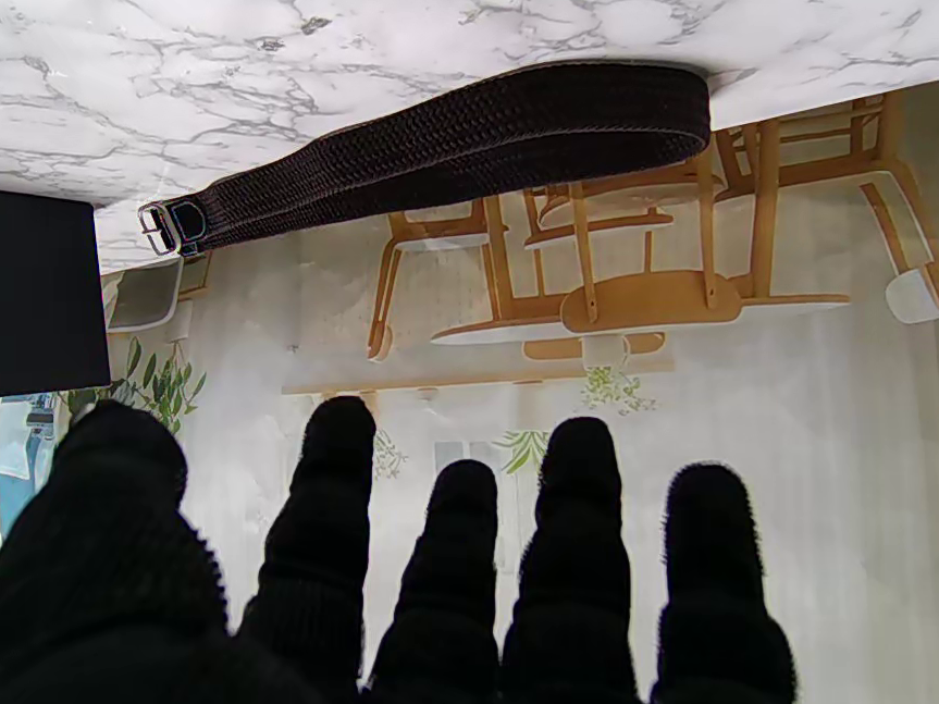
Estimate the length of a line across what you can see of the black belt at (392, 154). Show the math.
Physical size ≈ 35.9 cm
Edges: (192, 192), (707, 95)
Size in pixels = √((707 - 192)² + (192 - 95)²) = 524 px
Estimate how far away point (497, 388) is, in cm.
68.4
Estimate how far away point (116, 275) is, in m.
1.018
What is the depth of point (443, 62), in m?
0.282
